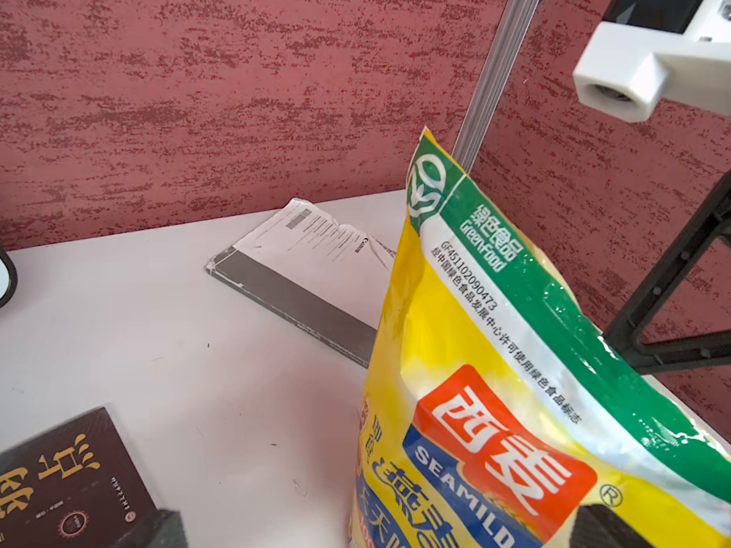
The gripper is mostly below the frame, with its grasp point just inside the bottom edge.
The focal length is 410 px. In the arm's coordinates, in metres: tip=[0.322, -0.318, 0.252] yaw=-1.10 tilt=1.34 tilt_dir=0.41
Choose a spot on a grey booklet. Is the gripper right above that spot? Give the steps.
Grey booklet: at (304, 261)
Where the gripper would land: below the picture
Offset right in the picture ≈ -0.038 m
Offset up in the picture ≈ 0.372 m
Picture right, in the arm's axes = (cos(yaw), sin(yaw)) = (cos(-1.10), sin(-1.10)) = (0.454, -0.891)
Picture up, in the arm's axes = (-sin(yaw), cos(yaw)) = (0.891, 0.454)
Move = offset right × picture right + offset up × picture up = -0.038 × (0.454, -0.891) + 0.372 × (0.891, 0.454) = (0.314, 0.203) m
New position = tip + move = (0.322, -0.318) + (0.314, 0.203) = (0.636, -0.115) m
Distance to move = √(0.314² + 0.203²) = 0.374 m
Lined up (within 0.02 m)? 0.374 ≥ 0.02, so no
